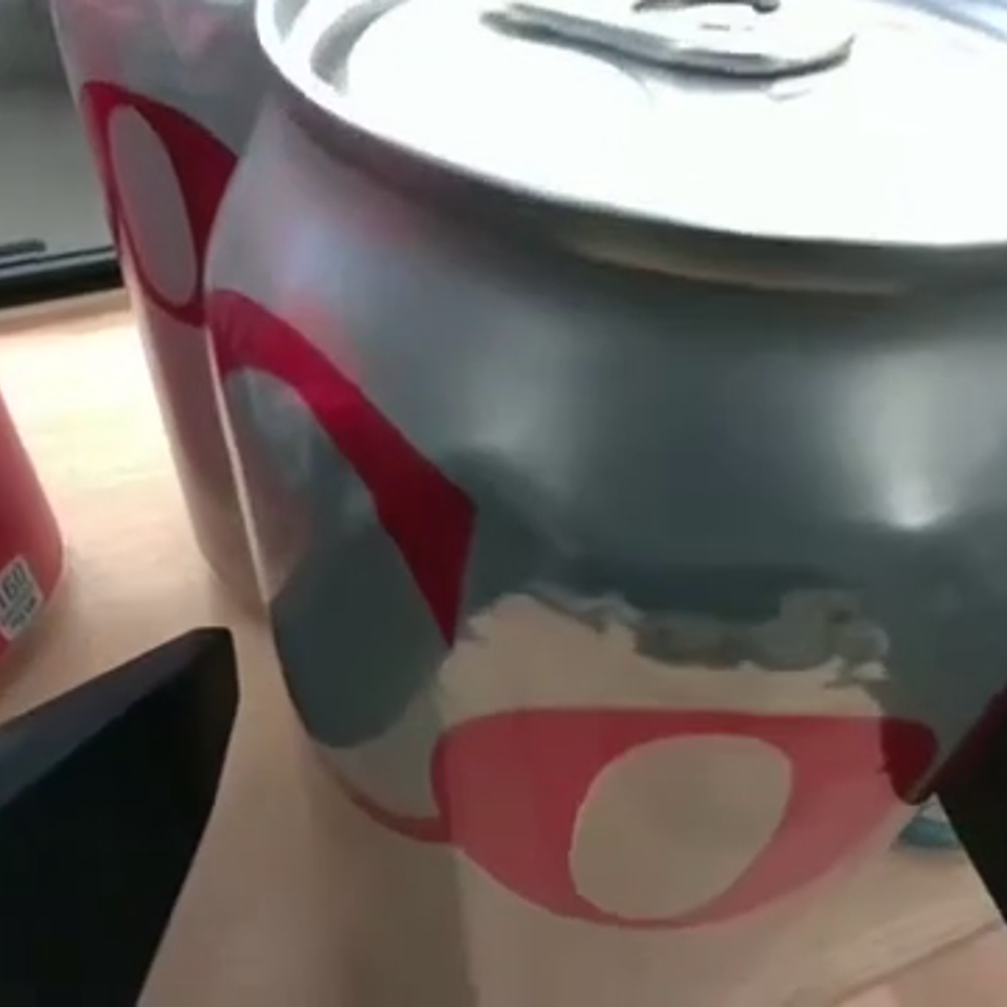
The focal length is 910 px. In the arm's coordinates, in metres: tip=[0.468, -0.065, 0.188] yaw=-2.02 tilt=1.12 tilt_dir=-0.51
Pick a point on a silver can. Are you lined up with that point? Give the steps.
Silver can: pixel (711, 446)
Going straight down, the gripper lands at: (525, 840)
Offset right in the picture: about -0.003 m
Offset up in the picture: about -0.024 m (as if seen from straight overhead; perspective puts the point's pixel above the landing spot)
Picture right, in the arm's axes = (cos(yaw), sin(yaw)) = (cos(-2.02), sin(-2.02)) = (-0.434, -0.901)
Picture up, in the arm's axes = (-sin(yaw), cos(yaw)) = (0.901, -0.434)
Move = offset right * picture right + offset up * picture up = -0.003 * (-0.434, -0.901) + (-0.024) * (0.901, -0.434) = (-0.020, 0.013) m
Target = tip + move = (0.468, -0.065) + (-0.020, 0.013) = (0.448, -0.052) m
Length of the move = sqrt((-0.020)^2 + 0.013^2) = 0.024 m
Lined up (within 0.02 m)? 0.024 >= 0.02, so no
